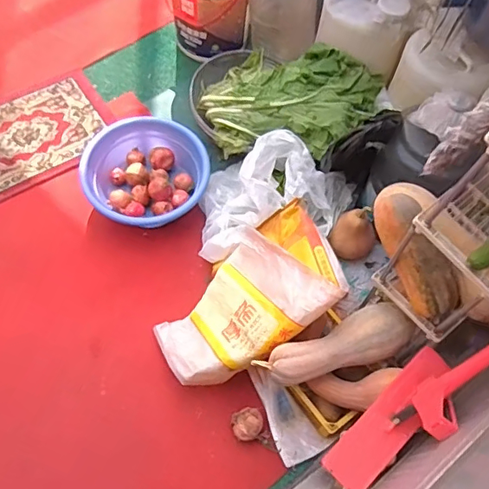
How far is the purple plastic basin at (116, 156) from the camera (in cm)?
162.7
